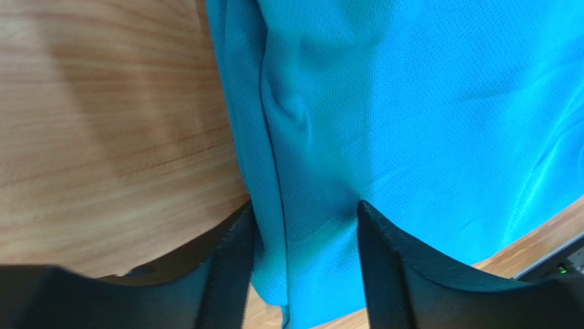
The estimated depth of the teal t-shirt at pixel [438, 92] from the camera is 14 cm.
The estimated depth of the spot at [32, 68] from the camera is 9 cm.
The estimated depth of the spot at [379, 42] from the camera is 12 cm.
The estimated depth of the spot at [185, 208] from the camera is 14 cm.
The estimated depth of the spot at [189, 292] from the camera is 6 cm.
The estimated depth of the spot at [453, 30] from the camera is 13 cm.
